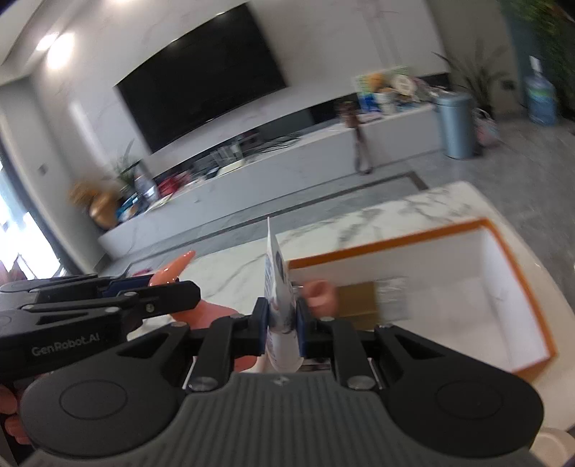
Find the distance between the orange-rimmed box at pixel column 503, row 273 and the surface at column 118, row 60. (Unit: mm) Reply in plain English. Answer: distance from the orange-rimmed box at pixel column 503, row 273 to the surface at column 118, row 60 is roughly 2568 millimeters
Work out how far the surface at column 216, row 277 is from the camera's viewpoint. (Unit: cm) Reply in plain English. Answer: The camera sees the surface at column 216, row 277 at a depth of 65.6 centimeters.
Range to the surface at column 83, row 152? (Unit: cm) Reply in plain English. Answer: In this image, the depth of the surface at column 83, row 152 is roughly 204.3 centimeters.
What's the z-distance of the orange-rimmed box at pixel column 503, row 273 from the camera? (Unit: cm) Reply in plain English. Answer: In this image, the depth of the orange-rimmed box at pixel column 503, row 273 is roughly 24.2 centimeters.
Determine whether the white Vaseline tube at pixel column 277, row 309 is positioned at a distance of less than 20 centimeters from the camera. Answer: yes
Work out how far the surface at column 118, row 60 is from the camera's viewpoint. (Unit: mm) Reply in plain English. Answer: Relative to the camera, the surface at column 118, row 60 sits at a depth of 1521 millimeters.
